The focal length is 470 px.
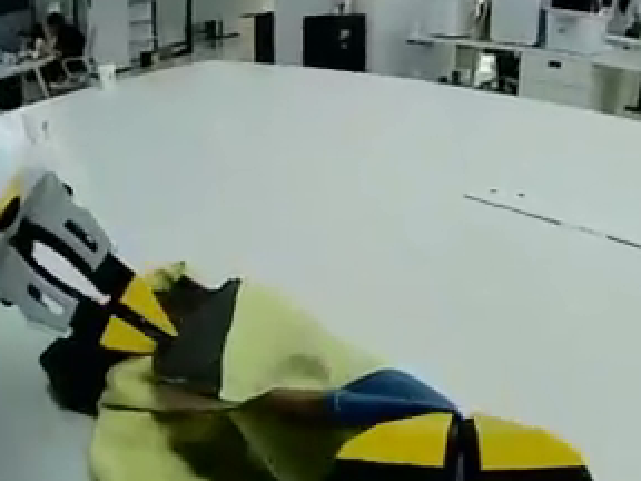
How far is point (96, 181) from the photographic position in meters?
0.667

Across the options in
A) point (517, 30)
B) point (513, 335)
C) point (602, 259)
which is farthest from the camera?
point (517, 30)

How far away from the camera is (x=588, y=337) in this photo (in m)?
0.300

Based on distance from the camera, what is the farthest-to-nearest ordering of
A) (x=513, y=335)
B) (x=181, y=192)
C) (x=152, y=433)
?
1. (x=181, y=192)
2. (x=513, y=335)
3. (x=152, y=433)

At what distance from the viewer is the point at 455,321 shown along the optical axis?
33.9 centimetres

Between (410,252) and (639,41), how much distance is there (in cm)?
500.0

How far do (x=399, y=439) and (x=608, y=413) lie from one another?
8.63 inches

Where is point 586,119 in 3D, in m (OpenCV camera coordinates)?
(0.546, -0.252, 0.839)

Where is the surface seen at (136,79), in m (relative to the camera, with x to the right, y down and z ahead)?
(-0.730, -0.573, 1.622)

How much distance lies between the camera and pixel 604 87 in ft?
7.067

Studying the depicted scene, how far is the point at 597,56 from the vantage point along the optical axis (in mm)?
1952

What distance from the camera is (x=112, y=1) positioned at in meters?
5.257

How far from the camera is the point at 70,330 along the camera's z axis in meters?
0.259

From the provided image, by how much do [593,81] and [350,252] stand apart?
2174 mm

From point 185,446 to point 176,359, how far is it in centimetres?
5.1

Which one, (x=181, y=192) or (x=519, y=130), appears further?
(x=519, y=130)

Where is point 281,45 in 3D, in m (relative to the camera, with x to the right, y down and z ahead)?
(-0.340, -1.387, 3.219)

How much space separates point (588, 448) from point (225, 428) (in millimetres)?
205

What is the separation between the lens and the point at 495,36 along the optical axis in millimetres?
2254

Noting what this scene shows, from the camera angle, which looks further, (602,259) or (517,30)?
(517,30)

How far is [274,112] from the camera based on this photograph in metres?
0.956

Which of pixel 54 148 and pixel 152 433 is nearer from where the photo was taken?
pixel 152 433

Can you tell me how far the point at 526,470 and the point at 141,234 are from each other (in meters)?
0.495
